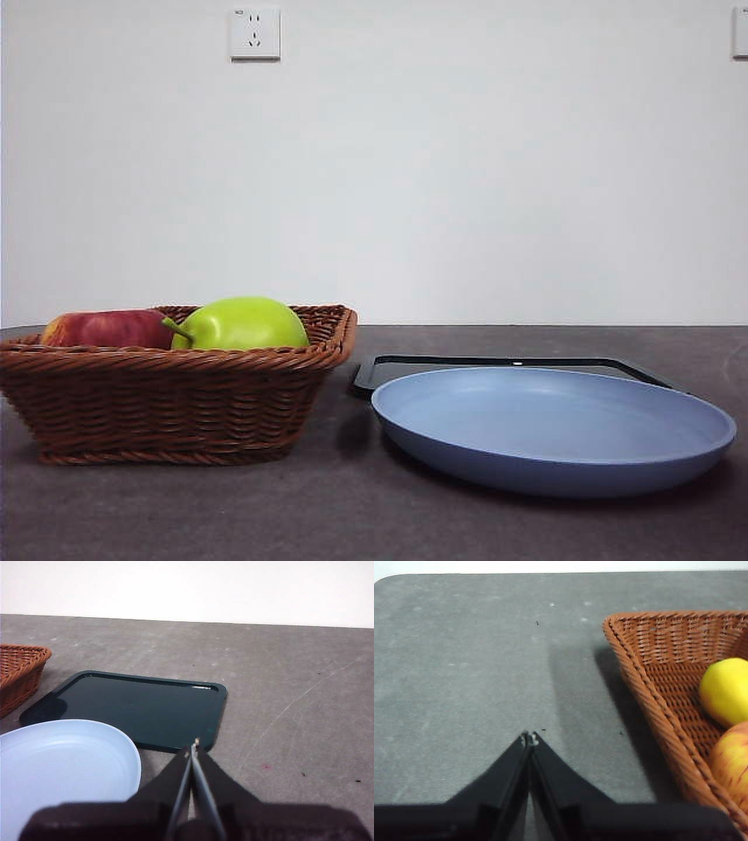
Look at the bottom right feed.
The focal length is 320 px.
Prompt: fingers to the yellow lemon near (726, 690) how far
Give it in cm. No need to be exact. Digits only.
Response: 21

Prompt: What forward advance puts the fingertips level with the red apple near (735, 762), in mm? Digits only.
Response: 41

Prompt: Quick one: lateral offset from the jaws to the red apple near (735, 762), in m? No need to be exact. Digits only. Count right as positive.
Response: +0.12

